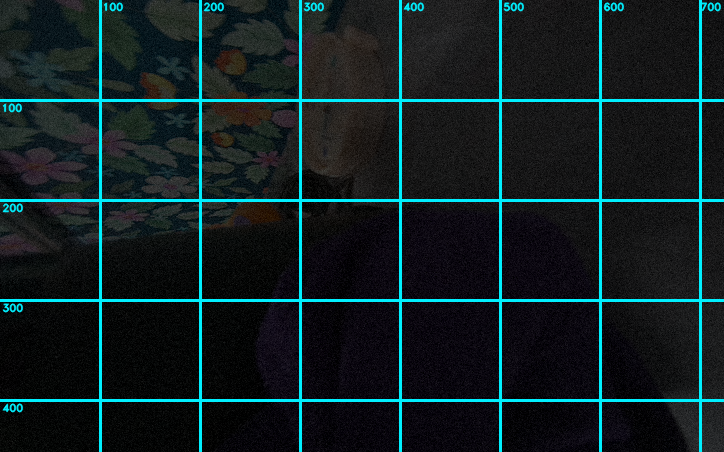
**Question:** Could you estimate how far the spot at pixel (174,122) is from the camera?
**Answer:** roughly 39.7 centimetres

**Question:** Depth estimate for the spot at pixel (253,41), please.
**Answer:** roughly 31.4 centimetres

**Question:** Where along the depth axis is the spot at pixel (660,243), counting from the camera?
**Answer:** roughly 10.3 centimetres

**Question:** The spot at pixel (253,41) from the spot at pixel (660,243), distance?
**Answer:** roughly 40.2 centimetres

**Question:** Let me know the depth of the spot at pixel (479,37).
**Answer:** roughly 15.9 centimetres

